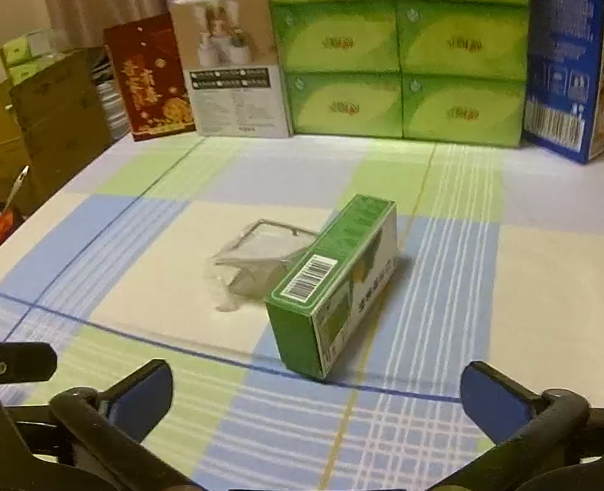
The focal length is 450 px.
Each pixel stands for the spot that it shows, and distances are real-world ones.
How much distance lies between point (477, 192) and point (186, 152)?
338 millimetres

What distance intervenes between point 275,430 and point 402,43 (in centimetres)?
36.9

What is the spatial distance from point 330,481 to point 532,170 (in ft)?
1.156

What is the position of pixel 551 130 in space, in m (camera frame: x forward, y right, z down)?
(0.422, 0.261, -0.122)

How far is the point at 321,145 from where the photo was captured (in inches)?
19.72

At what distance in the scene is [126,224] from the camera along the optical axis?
42.8cm

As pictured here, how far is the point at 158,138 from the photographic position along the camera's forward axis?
586 millimetres

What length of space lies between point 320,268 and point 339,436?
93 millimetres

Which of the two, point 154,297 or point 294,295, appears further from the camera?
point 154,297

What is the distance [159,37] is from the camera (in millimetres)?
497

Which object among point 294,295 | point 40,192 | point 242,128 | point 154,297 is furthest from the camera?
point 40,192

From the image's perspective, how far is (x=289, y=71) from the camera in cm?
48.2

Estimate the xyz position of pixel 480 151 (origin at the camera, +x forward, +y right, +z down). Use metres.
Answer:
(0.452, 0.187, -0.100)

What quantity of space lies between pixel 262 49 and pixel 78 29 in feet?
5.037

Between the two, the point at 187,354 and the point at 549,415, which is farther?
the point at 187,354

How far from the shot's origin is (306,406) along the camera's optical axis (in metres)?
0.248

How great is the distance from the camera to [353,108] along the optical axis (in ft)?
1.593

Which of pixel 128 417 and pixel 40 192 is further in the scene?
pixel 40 192

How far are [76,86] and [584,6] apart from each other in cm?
124.1

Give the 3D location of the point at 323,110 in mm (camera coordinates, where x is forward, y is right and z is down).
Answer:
(500, 24, -151)

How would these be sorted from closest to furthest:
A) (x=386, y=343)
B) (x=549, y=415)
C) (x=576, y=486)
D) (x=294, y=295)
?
(x=576, y=486), (x=549, y=415), (x=294, y=295), (x=386, y=343)

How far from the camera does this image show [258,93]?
19.84 inches

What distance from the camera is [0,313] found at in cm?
34.5
